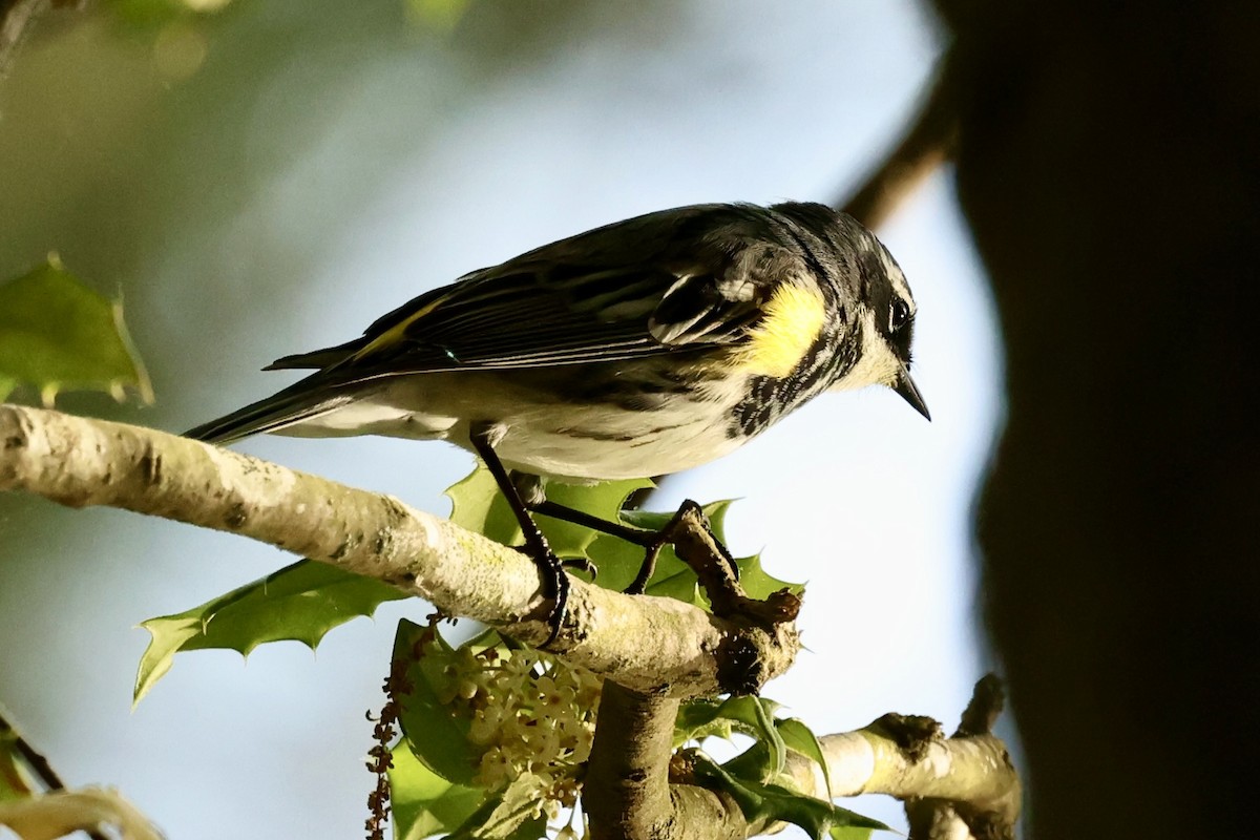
Judging from the image, how far is the green leaf located at (603, 547) from the spot at (1211, 377)?
[A] 10.3 centimeters [B] 14.9 centimeters
Answer: A
Judging from the image, how far is the spot at (676, 412) from the spot at (1005, 490)?
[A] 6.5 centimeters [B] 13.7 centimeters [C] 4.4 centimeters [D] 9.4 centimeters
Answer: A
What is the depth value of the green leaf located at (603, 547)?
[A] 8.8 centimeters [B] 27.4 centimeters [C] 15.5 centimeters
Answer: B
How far is the spot at (651, 358) from me, looking through this camera?
[A] 45.8 centimeters [B] 77.6 centimeters [C] 27.1 centimeters
Answer: C
How far does the spot at (1005, 490) lie from the point of view of this shot?
[A] 7.0 centimeters [B] 3.4 centimeters [C] 14.3 centimeters [D] 29.4 centimeters
Answer: D
How far from the camera would you say the spot at (676, 412) is?
[A] 46.1 centimeters [B] 27.1 centimeters
Answer: B
